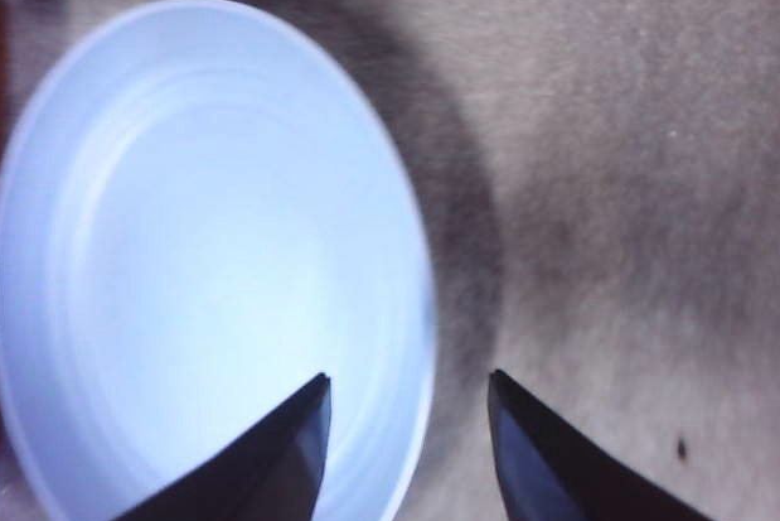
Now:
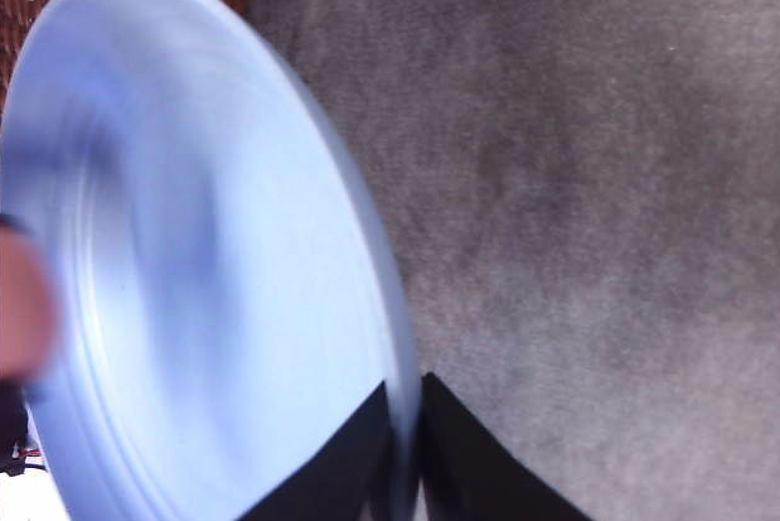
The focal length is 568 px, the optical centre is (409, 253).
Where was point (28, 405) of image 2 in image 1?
out of view
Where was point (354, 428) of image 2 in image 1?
on the gripper
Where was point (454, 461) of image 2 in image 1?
on the gripper
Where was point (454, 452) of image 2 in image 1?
on the gripper
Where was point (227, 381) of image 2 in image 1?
out of view
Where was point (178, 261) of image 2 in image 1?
out of view
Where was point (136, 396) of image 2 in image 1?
out of view
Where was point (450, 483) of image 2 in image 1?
on the gripper
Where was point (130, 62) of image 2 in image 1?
out of view
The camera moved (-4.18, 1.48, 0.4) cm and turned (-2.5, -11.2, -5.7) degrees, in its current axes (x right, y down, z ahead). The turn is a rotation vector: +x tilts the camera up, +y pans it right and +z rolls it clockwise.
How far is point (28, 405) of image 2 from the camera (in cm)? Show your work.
In image 1: out of view, so can't triangulate
Depth ~ 20.3 cm
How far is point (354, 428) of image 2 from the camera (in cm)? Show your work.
In image 1: it moves with the camera, so can't triangulate
Depth ~ 9.6 cm
